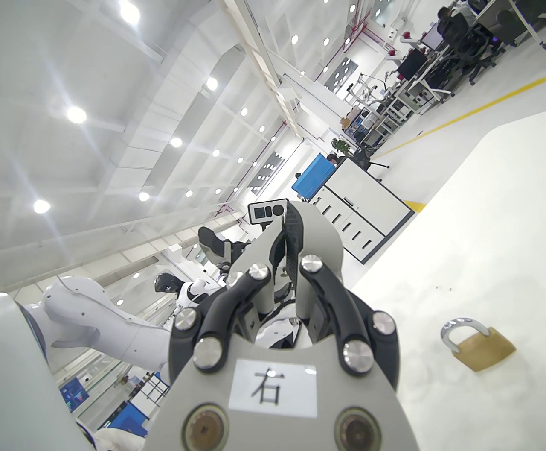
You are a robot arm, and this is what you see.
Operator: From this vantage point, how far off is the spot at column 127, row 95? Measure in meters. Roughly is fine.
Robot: 2.63 m
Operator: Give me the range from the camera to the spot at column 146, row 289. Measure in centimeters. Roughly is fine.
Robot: 536 cm
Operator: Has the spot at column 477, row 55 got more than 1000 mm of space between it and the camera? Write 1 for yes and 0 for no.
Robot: 1
